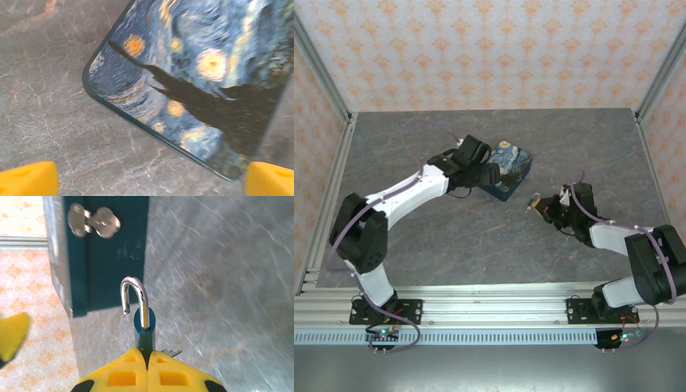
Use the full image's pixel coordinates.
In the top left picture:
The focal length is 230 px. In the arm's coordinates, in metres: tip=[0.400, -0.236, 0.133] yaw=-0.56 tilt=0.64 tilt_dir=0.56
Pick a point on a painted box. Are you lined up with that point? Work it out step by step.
Painted box: at (210, 57)
Spot straight below the gripper: (112, 141)
Offset right in the picture ≈ 0.055 m
Offset up in the picture ≈ 0.061 m
Picture right, in the arm's axes = (cos(yaw), sin(yaw)) = (cos(-0.56), sin(-0.56)) = (0.847, -0.531)
Picture up, in the arm's axes = (-sin(yaw), cos(yaw)) = (0.531, 0.847)
Move = offset right × picture right + offset up × picture up = 0.055 × (0.847, -0.531) + 0.061 × (0.531, 0.847) = (0.079, 0.022) m
Goal = tip + move = (0.400, -0.236) + (0.079, 0.022) = (0.479, -0.214) m
Distance to move = √(0.079² + 0.022²) = 0.082 m
Lined up (within 0.02 m)? 0.082 ≥ 0.02, so no
